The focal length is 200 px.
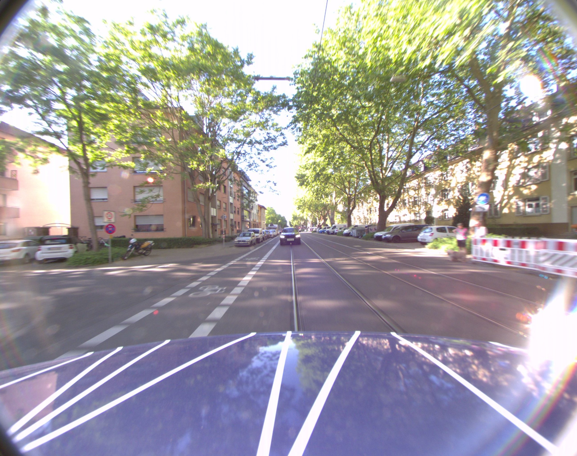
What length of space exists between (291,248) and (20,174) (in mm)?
29611

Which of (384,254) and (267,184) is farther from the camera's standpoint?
(267,184)

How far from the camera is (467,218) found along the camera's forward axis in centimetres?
2262

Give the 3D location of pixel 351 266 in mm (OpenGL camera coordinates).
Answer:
(2530, -1473, -8325)

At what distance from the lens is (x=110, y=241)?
17.0 metres

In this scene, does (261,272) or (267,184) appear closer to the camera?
(261,272)

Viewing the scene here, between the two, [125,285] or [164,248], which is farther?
[164,248]

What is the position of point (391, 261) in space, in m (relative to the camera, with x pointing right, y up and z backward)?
(4.64, -1.41, -9.23)

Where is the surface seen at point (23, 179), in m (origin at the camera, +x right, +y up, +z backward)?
(-28.18, 5.38, -21.48)

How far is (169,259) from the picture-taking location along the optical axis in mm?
12507

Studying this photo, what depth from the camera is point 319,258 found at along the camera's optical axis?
10.9 meters

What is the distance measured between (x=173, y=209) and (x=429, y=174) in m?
37.0

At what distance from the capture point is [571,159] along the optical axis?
637 inches

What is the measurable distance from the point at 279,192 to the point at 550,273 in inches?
787

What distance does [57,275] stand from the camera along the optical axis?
29.3 ft

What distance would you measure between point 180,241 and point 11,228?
19.2m

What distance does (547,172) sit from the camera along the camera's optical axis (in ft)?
58.4

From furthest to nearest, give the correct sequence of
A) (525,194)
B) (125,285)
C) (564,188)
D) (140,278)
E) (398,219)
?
(398,219) > (525,194) > (564,188) > (140,278) > (125,285)

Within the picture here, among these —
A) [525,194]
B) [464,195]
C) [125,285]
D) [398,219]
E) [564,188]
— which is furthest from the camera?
[398,219]

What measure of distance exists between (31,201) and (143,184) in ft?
57.8

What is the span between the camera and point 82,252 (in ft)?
44.4

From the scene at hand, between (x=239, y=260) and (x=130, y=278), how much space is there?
16.1 ft

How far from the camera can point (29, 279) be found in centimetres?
835
